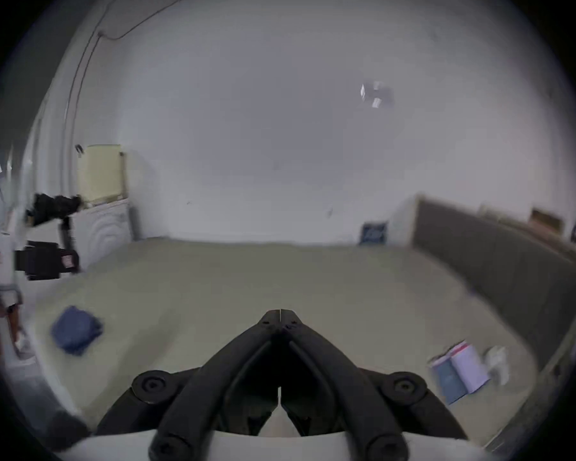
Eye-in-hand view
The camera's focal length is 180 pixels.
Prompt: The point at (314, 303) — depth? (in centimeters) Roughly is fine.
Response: 68 centimeters

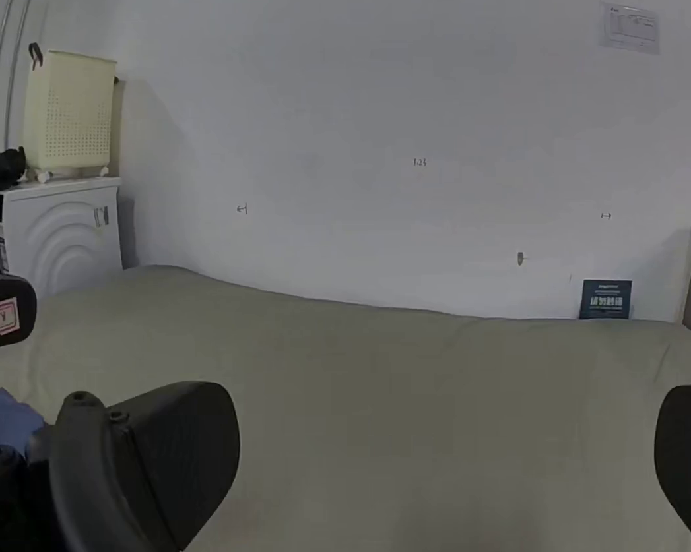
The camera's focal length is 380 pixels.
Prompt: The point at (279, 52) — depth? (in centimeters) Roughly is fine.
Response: 115 centimeters

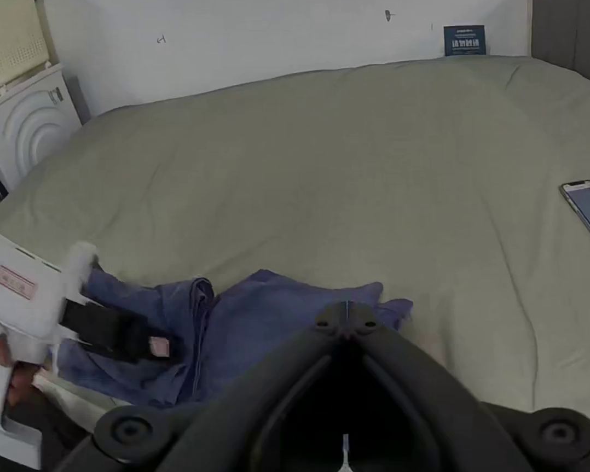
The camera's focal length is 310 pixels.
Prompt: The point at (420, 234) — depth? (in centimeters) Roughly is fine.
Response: 38 centimeters

